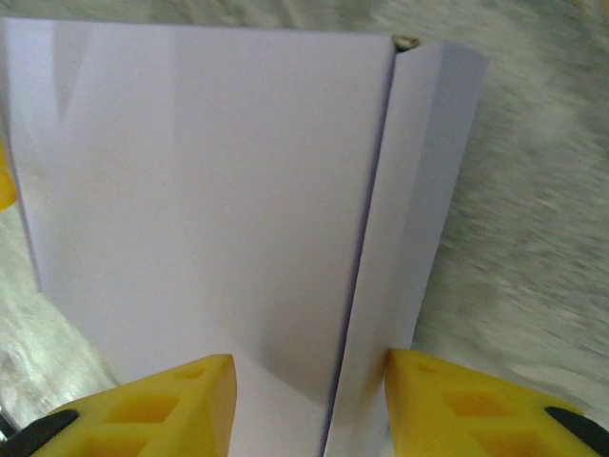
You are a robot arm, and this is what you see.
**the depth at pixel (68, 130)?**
15.4 cm

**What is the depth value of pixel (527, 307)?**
11.1 cm

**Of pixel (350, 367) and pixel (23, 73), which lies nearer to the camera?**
pixel (350, 367)

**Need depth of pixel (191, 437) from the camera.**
6.2 cm

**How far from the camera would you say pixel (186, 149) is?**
10.6 cm

